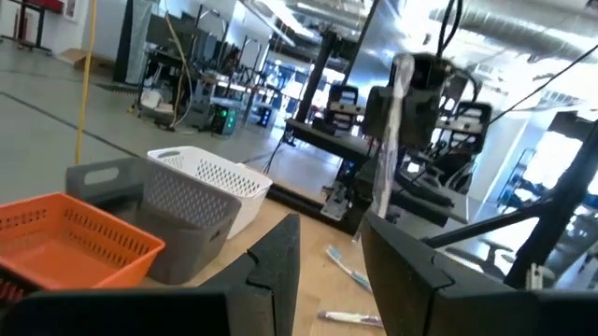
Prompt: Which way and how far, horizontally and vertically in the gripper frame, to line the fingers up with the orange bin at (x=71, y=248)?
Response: left by 11.0 in, then down by 5.9 in

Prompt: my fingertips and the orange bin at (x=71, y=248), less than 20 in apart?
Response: yes

